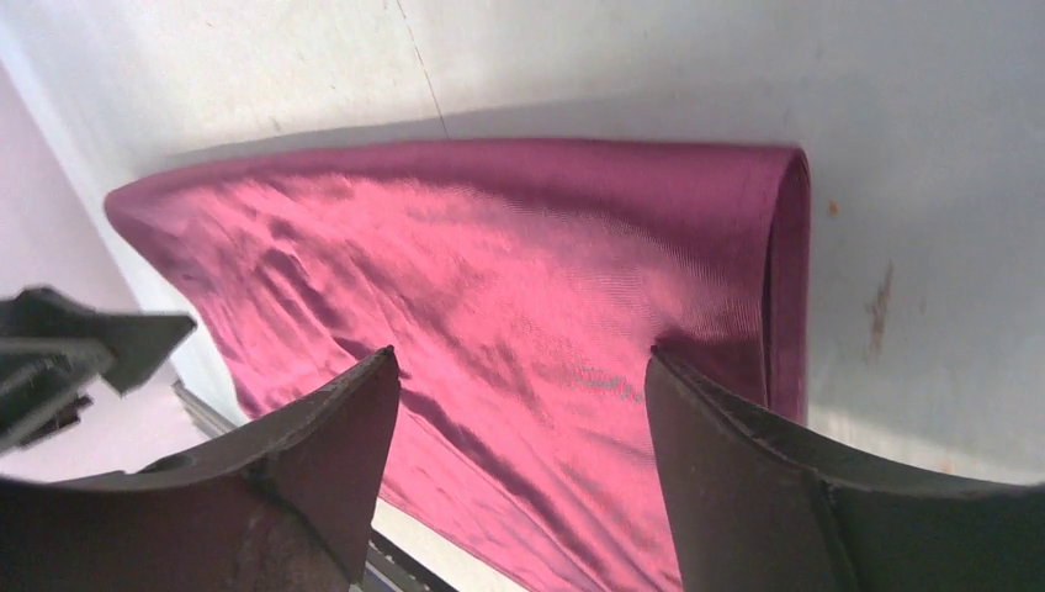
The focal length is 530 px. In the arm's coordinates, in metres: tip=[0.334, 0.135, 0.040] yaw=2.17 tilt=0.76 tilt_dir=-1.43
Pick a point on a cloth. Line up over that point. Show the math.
Cloth: at (520, 258)
Going straight down, the gripper lands at: (573, 317)
Offset right in the picture ≈ -0.019 m
Offset up in the picture ≈ 0.014 m
Picture right, in the arm's axes = (cos(yaw), sin(yaw)) = (cos(2.17), sin(2.17)) = (-0.564, 0.826)
Picture up, in the arm's axes = (-sin(yaw), cos(yaw)) = (-0.826, -0.564)
Move = offset right × picture right + offset up × picture up = -0.019 × (-0.564, 0.826) + 0.014 × (-0.826, -0.564) = (-0.001, -0.024) m
Goal = tip + move = (0.334, 0.135) + (-0.001, -0.024) = (0.333, 0.111) m
Length of the move = √((-0.001)² + (-0.024)²) = 0.024 m
Already lined up (within 0.02 m)? 0.024 ≥ 0.02, so no
